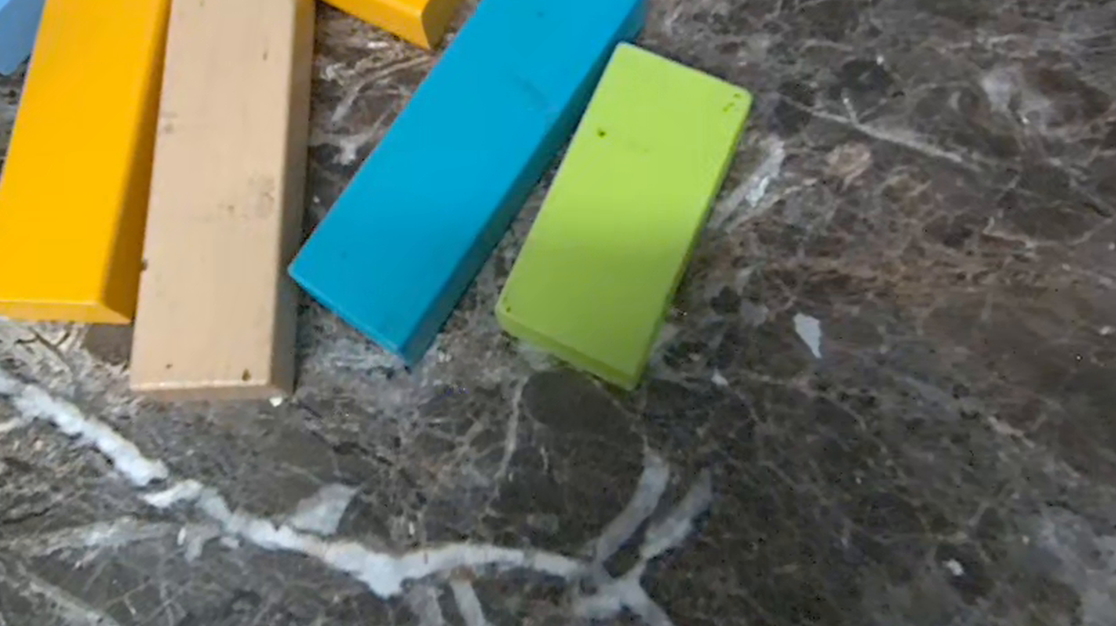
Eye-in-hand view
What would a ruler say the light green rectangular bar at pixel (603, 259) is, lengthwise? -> I'd put the light green rectangular bar at pixel (603, 259) at 6.2cm.
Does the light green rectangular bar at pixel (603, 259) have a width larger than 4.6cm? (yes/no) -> No.
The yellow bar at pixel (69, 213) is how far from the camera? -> The yellow bar at pixel (69, 213) sits about 19.7cm away.
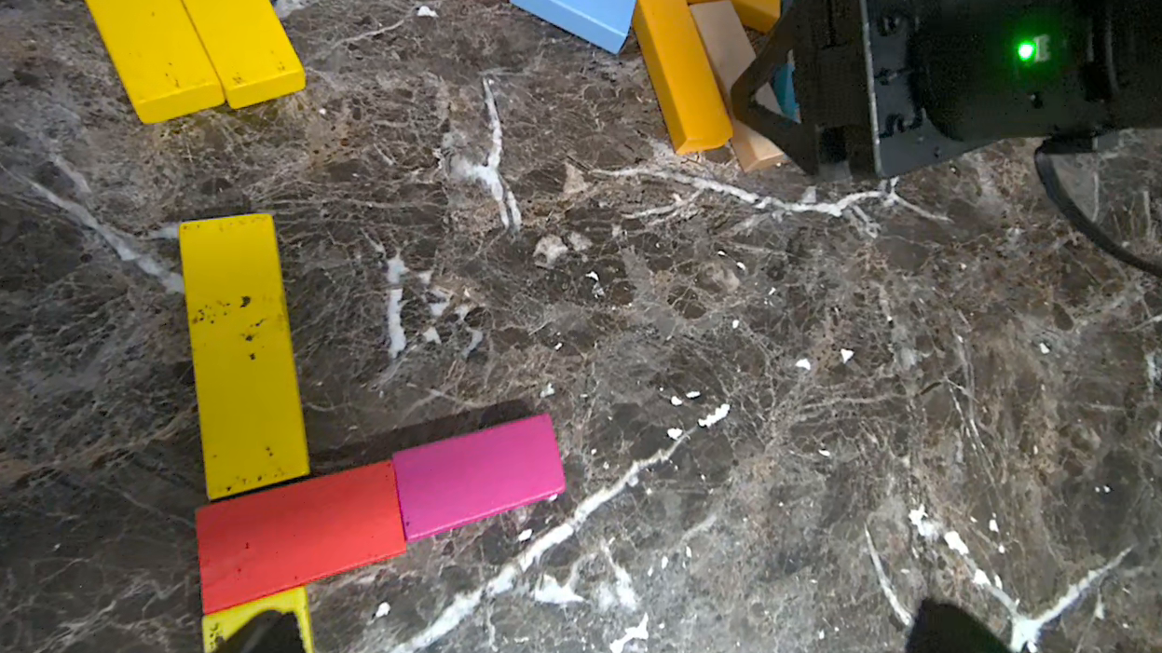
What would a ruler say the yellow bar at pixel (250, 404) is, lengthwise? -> I'd put the yellow bar at pixel (250, 404) at 8.8cm.
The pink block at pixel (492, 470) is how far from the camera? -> The pink block at pixel (492, 470) sits about 23.0cm away.
